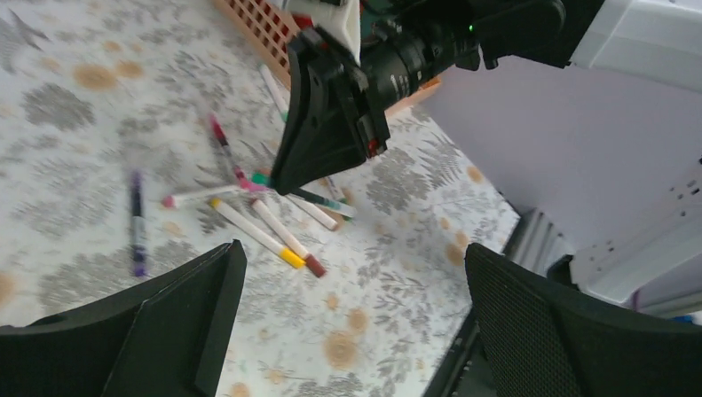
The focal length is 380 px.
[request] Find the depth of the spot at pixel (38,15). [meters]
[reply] About 0.438 m from the camera.
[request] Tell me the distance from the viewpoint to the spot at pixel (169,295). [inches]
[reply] Approximately 3.6 in.
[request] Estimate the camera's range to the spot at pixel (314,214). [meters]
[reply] It's about 0.490 m away.
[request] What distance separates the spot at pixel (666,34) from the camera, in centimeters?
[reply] Somewhere near 25.1 cm.
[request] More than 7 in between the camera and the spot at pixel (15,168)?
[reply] Yes.
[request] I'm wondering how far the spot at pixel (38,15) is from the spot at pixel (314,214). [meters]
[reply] ~0.390 m
